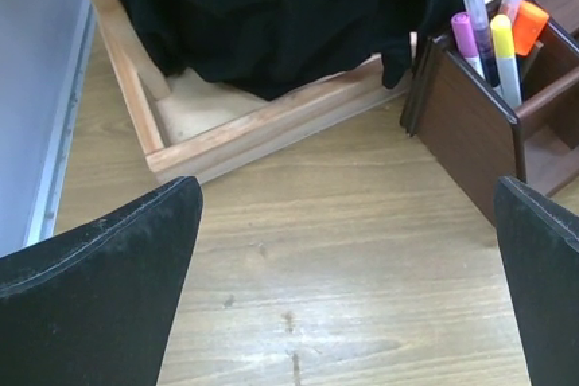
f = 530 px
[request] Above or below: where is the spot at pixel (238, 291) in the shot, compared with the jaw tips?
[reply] In the shot, the spot at pixel (238, 291) is below the jaw tips.
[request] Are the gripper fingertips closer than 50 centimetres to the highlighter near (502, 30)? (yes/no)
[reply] Yes
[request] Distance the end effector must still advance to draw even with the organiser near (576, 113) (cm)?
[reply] The organiser near (576, 113) is 17.9 centimetres ahead.
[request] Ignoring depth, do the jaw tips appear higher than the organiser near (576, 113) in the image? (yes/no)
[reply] No.
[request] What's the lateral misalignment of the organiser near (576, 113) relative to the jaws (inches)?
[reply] Approximately 6.5 inches to the right.
